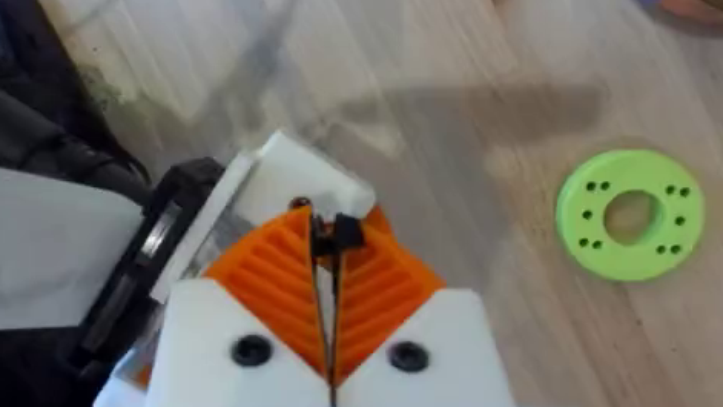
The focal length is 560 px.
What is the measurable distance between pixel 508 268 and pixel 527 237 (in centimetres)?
2.6

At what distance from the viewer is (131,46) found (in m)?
0.406

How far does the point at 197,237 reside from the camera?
224 millimetres

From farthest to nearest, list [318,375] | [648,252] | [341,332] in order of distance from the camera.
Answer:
1. [648,252]
2. [341,332]
3. [318,375]

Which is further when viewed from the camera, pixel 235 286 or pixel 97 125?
pixel 97 125

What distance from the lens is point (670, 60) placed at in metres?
0.382

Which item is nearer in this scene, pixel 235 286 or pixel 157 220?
pixel 235 286

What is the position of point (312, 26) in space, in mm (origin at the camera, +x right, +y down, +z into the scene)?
(-35, -125, 394)

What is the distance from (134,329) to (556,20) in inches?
12.65

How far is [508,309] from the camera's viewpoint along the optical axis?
41.9 centimetres

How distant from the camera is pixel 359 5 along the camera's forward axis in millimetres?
389

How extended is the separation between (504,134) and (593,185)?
0.218ft

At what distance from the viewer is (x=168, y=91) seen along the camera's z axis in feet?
1.344

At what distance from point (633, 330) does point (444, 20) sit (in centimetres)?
25.6

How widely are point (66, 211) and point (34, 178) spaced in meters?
0.017

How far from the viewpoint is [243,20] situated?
39.7 centimetres

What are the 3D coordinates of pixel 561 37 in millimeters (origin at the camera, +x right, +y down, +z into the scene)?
(131, -110, 384)

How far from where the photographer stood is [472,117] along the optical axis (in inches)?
15.63

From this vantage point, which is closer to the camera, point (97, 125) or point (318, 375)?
point (318, 375)

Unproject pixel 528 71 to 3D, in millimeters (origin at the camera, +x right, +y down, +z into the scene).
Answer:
(112, -89, 389)

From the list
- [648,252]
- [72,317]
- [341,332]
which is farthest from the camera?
[648,252]

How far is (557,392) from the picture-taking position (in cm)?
42.8

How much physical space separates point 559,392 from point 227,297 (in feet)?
1.143
